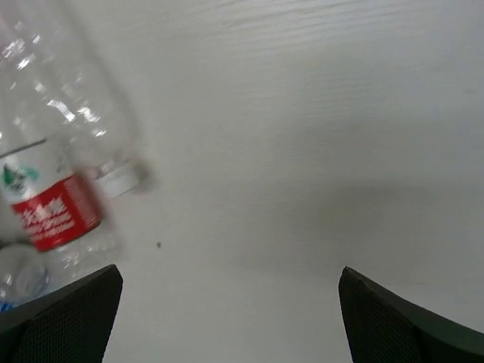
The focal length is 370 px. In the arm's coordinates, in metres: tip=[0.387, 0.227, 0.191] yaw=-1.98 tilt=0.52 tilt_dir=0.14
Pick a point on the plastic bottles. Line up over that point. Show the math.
Plastic bottles: at (38, 178)
Spot straight below the gripper: (299, 161)
Offset right in the image ≈ -0.216 m
Offset up in the image ≈ -0.020 m
Image right, in the arm's axes = (cos(yaw), sin(yaw)) = (cos(-1.98), sin(-1.98)) = (-0.398, -0.917)
Image up, in the arm's axes = (-sin(yaw), cos(yaw)) = (0.917, -0.398)
Move = offset right × image right + offset up × image up = -0.216 × (-0.398, -0.917) + (-0.020) × (0.917, -0.398) = (0.068, 0.206) m
Goal = tip + move = (0.387, 0.227) + (0.068, 0.206) = (0.455, 0.433) m
Length of the move = √(0.068² + 0.206²) = 0.217 m
Lined up before moving (within 0.02 m)? 0.217 ≥ 0.02, so no
